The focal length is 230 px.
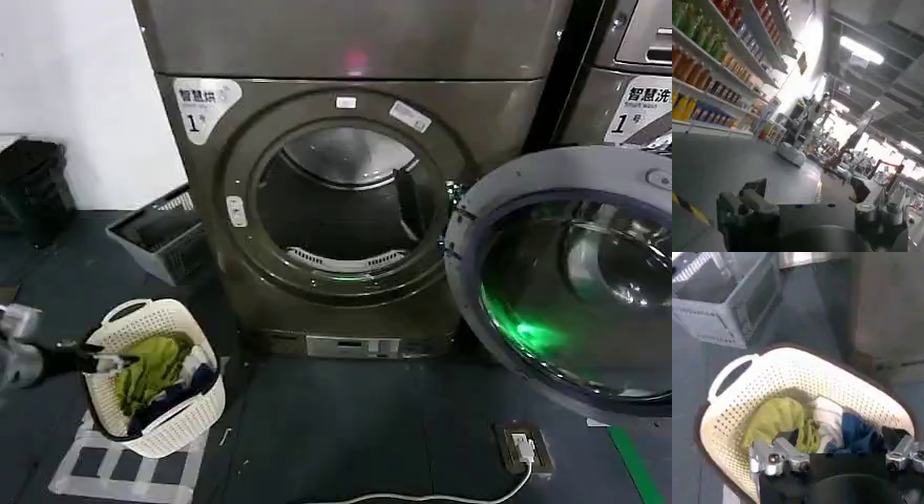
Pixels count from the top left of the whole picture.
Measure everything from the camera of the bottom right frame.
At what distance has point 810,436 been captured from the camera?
522 millimetres

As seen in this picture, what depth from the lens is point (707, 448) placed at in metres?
0.443

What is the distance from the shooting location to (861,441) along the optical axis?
0.468m

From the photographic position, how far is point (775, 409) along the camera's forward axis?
1.787 feet

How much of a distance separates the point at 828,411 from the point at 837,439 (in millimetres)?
76

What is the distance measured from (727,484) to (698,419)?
14.3cm

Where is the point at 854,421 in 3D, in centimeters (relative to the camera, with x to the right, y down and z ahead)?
(13.0, 10.1, 50.6)

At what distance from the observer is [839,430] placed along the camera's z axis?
1.696ft

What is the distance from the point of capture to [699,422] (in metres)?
0.463

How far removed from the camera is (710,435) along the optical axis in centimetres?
47.0

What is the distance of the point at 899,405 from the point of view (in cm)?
38.1

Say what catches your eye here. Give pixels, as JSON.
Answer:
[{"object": "white laundry basket", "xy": [744, 400]}]

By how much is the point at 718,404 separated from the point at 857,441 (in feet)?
0.983

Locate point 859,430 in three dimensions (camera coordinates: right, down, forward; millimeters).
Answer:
(140, 120, 494)
